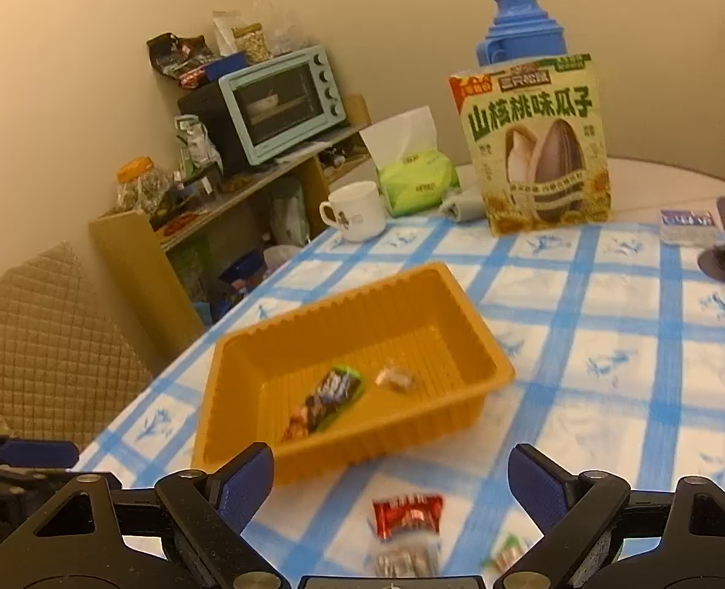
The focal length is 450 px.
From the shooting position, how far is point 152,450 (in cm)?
48.2

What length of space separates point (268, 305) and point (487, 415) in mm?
407

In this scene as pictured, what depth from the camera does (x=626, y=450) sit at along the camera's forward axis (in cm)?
30.3

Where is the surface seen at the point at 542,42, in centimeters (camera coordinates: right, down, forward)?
(25.7, -38.3, 57.3)

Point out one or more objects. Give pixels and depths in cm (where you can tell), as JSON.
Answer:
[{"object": "long green snack pack", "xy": [325, 398], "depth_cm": 43.7}, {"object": "orange tray", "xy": [245, 358], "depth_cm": 51.4}, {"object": "small clear-wrapped candy", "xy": [395, 379]}]

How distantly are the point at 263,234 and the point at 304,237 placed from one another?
251 millimetres

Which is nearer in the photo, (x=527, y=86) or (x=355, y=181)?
(x=527, y=86)

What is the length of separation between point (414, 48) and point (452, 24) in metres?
0.16

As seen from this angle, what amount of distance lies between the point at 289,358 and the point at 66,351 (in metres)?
0.82

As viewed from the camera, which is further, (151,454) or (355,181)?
(355,181)

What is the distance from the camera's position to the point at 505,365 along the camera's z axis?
338mm

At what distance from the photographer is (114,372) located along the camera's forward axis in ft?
3.56

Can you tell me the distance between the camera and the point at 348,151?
155.6cm

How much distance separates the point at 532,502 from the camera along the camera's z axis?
4.16 inches

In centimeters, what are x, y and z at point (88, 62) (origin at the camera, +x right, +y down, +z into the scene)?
(-85.2, -73.9, 111.0)

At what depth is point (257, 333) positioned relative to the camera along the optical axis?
1.670 ft

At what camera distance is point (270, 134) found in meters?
1.34

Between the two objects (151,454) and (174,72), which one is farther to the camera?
(174,72)
